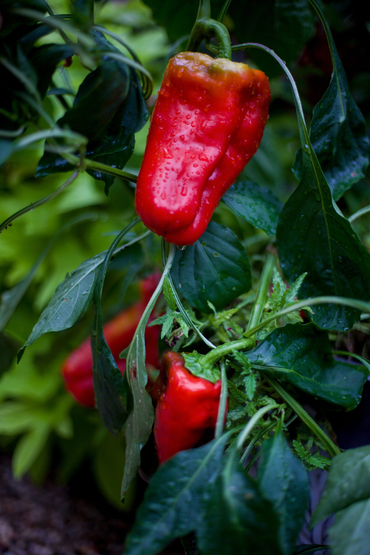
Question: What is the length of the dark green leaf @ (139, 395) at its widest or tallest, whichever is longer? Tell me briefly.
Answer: Probably 13.4 centimetres.

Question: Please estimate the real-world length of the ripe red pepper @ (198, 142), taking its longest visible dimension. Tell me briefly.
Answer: Roughly 10.2 centimetres at its longest.

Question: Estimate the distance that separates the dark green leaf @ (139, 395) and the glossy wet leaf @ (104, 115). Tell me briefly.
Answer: Around 14.9 centimetres.

